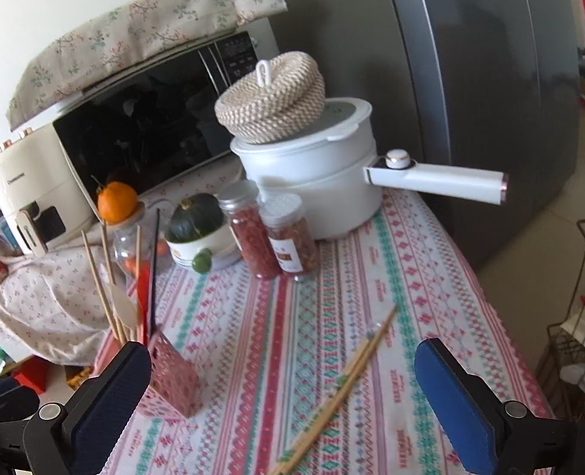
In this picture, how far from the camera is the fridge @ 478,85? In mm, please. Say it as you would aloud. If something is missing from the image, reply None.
four hundred eighty-four millimetres
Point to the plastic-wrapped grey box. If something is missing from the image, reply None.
None
